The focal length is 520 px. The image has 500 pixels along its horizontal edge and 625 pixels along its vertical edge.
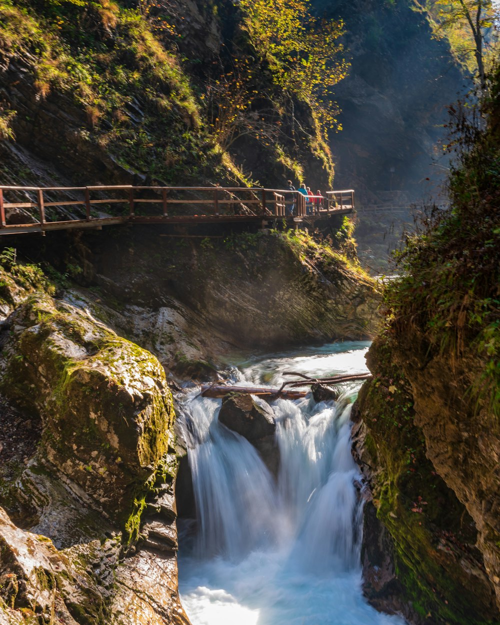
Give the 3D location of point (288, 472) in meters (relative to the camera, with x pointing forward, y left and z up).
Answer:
(10.03, -0.74, -3.08)

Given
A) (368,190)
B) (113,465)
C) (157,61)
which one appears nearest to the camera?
(113,465)

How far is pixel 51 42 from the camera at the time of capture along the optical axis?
1598 cm

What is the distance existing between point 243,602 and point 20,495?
3.79 meters

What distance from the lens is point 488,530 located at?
18.0 feet

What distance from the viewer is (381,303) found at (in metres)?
7.25

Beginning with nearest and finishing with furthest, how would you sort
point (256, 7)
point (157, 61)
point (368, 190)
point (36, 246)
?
1. point (36, 246)
2. point (157, 61)
3. point (256, 7)
4. point (368, 190)

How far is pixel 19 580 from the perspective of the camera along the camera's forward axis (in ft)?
17.8

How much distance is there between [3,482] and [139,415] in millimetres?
2076

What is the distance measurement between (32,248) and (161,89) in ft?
30.5

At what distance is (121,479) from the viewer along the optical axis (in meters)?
7.65

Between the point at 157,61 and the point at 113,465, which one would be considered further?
the point at 157,61

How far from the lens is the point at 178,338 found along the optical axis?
13.8 m

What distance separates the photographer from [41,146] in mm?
14492

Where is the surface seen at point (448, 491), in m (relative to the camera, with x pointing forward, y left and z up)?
(7.00, -2.67, -2.41)

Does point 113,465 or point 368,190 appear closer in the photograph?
point 113,465

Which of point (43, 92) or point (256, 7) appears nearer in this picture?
point (43, 92)

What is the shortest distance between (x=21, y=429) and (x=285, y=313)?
963 centimetres

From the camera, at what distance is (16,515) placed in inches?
280

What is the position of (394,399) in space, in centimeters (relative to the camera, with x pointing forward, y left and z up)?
(780, -216, -130)

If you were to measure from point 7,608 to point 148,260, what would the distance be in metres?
11.2

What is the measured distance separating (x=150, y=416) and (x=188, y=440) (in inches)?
87.2

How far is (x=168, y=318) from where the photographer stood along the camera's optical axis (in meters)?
14.2
